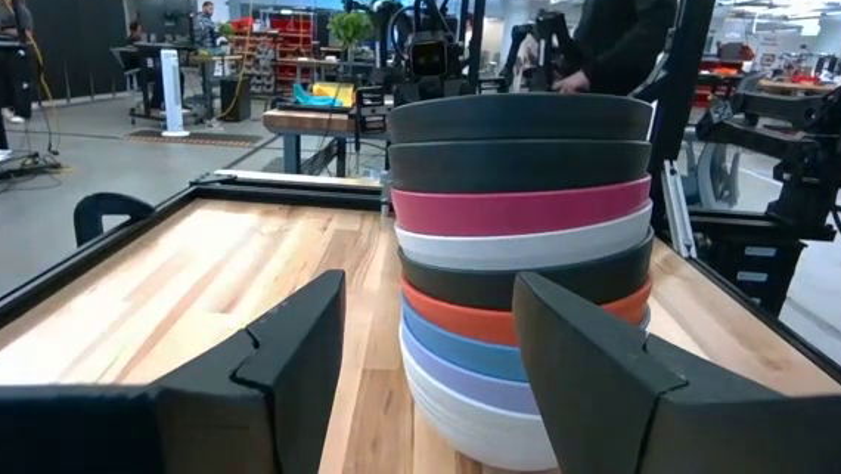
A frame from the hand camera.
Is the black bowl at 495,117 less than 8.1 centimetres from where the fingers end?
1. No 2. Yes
1.
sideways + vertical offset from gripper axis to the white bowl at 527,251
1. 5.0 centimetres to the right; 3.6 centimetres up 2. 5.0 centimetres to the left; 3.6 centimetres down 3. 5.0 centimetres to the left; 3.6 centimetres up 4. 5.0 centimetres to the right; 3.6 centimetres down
4.
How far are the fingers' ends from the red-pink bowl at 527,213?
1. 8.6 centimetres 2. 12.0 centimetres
2.
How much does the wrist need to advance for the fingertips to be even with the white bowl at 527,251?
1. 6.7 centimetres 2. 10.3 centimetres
2.
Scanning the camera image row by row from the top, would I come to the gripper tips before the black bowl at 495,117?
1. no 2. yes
1.
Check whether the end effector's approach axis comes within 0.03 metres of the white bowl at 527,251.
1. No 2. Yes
1.
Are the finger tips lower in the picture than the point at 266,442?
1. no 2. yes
1.
